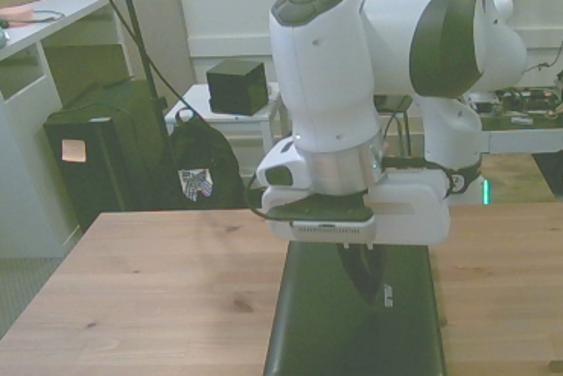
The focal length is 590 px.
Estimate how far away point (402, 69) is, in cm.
55.1
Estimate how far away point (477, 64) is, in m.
0.54
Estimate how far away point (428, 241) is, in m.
0.61
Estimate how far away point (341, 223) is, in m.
0.62
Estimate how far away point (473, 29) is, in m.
0.53
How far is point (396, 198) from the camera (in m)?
0.58
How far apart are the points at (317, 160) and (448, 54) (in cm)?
15.1
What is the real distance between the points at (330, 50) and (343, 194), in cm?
13.7
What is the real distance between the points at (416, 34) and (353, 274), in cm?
27.0
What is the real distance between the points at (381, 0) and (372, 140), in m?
0.14
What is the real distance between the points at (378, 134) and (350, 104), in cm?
5.0
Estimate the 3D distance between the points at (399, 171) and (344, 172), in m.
0.06
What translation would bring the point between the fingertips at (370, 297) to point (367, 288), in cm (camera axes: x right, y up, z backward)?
-0.4, 1.2, 2.4
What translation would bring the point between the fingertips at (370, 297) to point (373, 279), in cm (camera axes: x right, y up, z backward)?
0.3, 2.4, 3.6
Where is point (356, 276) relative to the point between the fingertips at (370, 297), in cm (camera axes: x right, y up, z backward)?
-1.6, 2.7, 3.2
